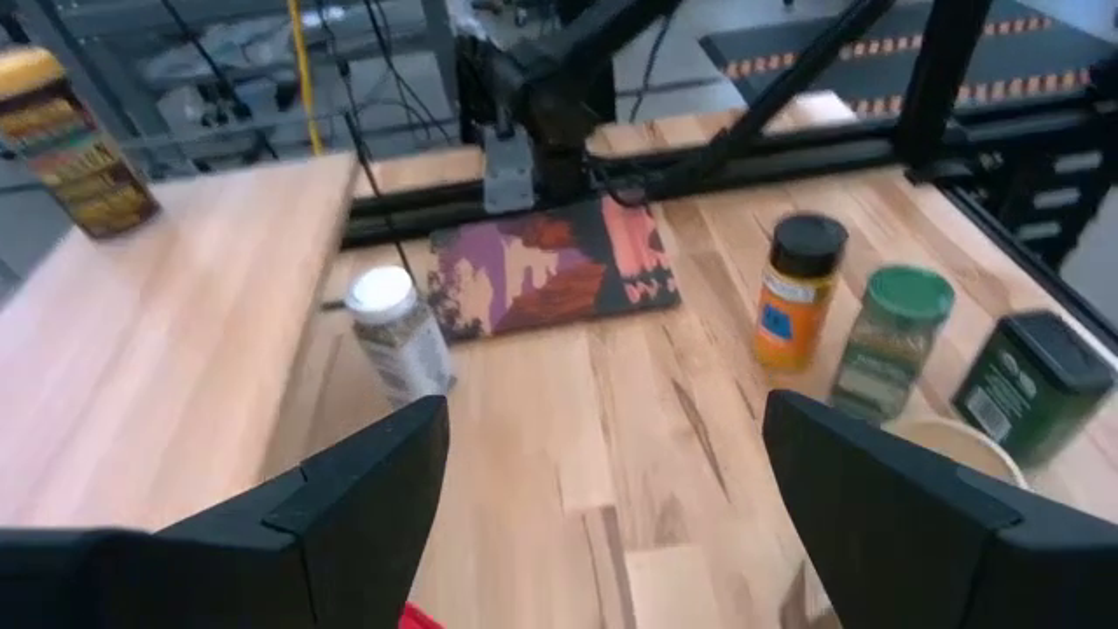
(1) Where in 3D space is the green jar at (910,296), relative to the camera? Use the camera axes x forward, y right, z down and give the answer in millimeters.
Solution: [311, 192, -13]
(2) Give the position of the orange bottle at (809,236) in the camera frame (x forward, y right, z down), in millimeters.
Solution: [349, 152, -52]
